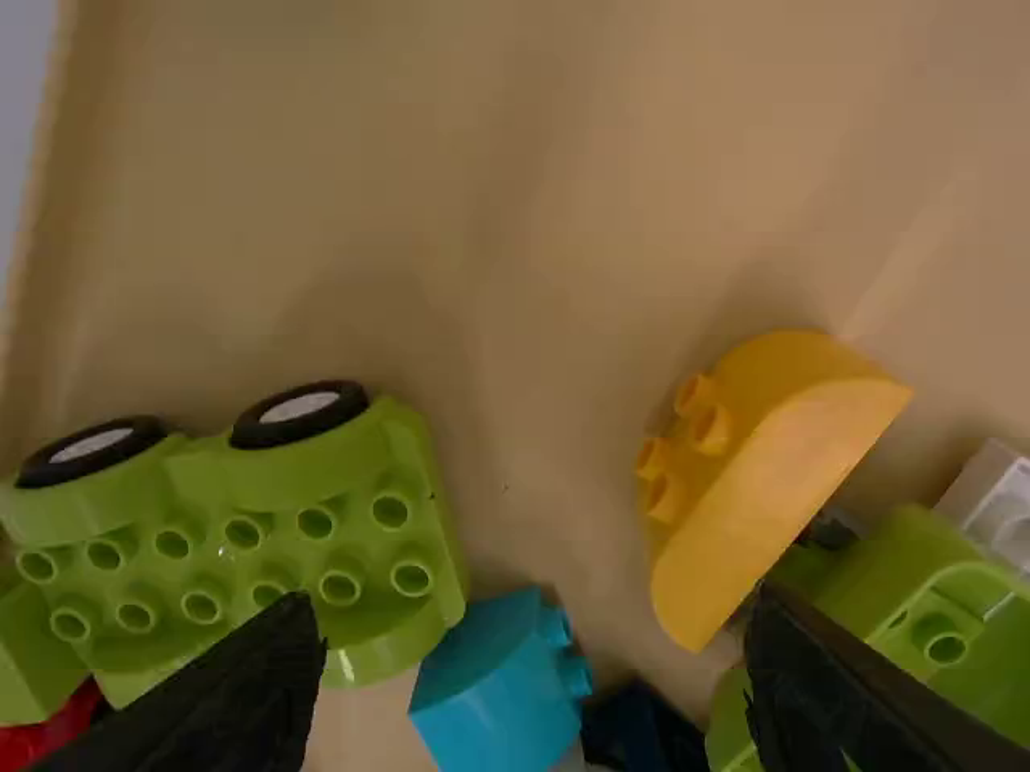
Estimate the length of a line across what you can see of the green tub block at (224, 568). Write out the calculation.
Real size ≈ 9.2 cm
Edges: (48, 601), (451, 526)
Size in pixels = √((451 − 48)² + (601 − 526)²) = 410 px
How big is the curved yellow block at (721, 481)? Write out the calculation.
Real size ≈ 5.5 cm
Edges: (652, 564), (836, 343)
Size in pixels = √((836 − 652)² + (564 − 343)²) = 288 px
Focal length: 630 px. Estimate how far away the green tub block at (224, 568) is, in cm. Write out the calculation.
Depth = focal length × real size / size in pixels = 630 × 9.2 / 410 = 14.1 cm
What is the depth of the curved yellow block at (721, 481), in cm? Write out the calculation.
Depth = focal length × real size / size in pixels = 630 × 5.5 / 288 = 12.0 cm
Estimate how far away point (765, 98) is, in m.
0.12
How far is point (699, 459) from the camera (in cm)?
12.0
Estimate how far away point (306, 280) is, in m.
0.14
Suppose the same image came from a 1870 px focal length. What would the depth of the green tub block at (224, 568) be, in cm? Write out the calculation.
Depth = focal length × real size / size in pixels = 1870 × 9.2 / 410 = 42.0 cm
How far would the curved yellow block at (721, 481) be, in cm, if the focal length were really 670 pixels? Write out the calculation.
Depth = focal length × real size / size in pixels = 670 × 5.5 / 288 = 12.8 cm
